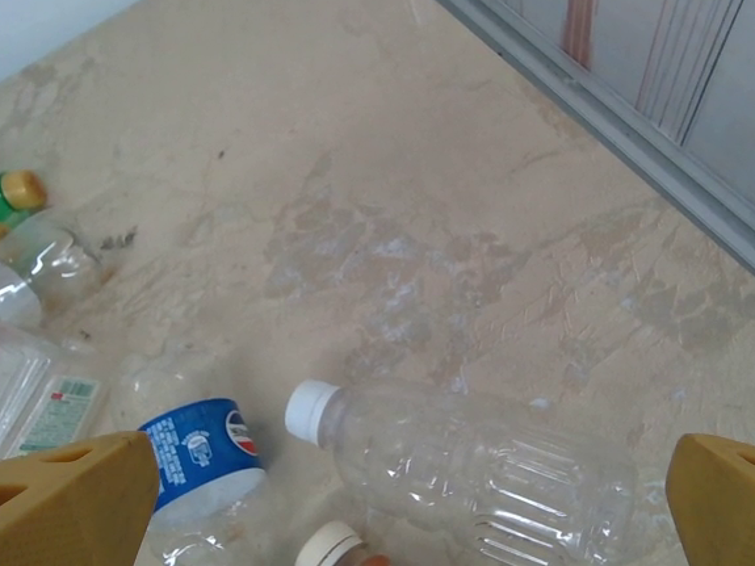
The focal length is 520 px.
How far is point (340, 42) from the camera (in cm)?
43.2
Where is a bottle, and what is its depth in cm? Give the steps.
Position in the image: (525, 494)
Edges: (294, 391), (624, 533)
Apparent span = √((624 − 294)² + (533 − 391)²) = 359 px
Actual span ≈ 15.9 cm
Distance = focal length × actual span / apparent span = 520 × 15.9 / 359 = 23.0 cm
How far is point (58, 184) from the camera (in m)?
0.43
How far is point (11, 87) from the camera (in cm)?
49.9
